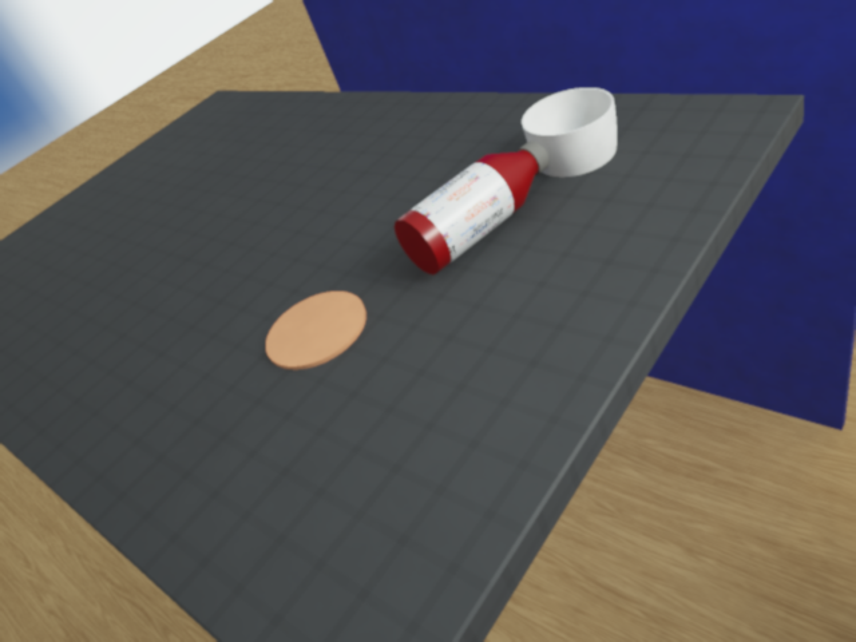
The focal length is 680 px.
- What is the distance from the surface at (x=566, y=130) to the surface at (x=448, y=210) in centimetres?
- 20 cm
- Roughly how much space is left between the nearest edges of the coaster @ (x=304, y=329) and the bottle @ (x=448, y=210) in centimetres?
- 6 cm
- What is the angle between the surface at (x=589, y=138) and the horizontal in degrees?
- 88 deg
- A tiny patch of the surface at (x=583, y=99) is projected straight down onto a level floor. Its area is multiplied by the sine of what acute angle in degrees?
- 2 deg
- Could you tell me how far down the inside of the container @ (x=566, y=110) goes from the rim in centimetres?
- 4 cm
